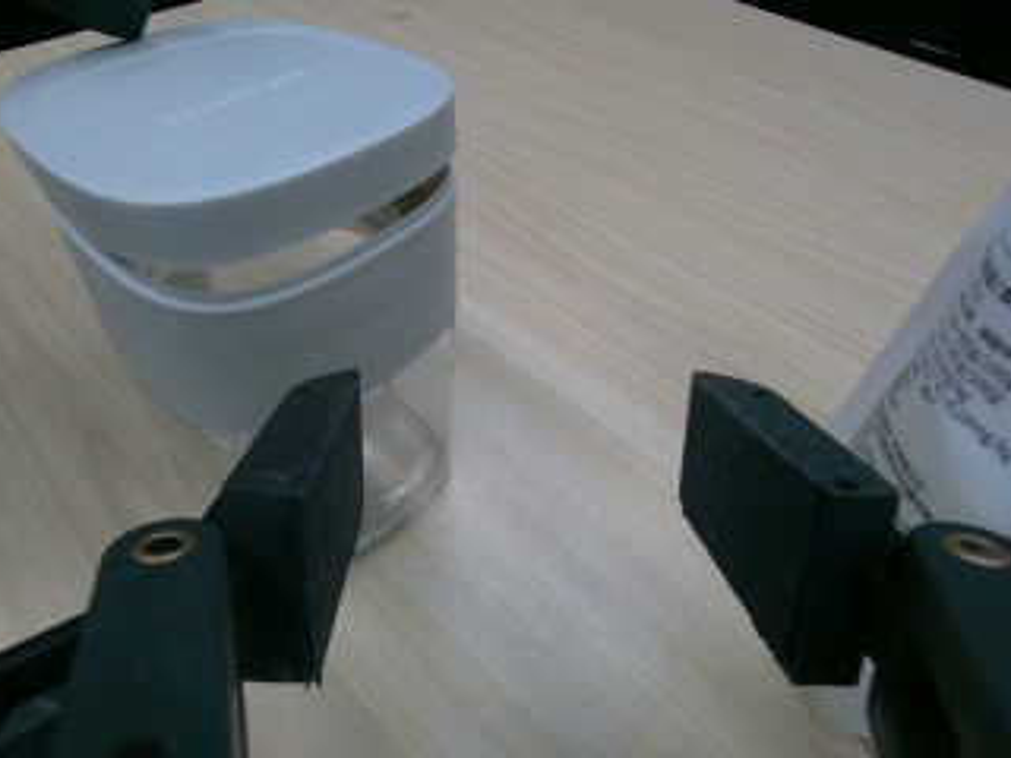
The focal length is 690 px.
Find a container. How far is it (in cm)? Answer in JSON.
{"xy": [232, 146], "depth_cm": 11.6}
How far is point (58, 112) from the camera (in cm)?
12.9
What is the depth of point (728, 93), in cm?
40.7
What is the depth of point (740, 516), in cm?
8.7
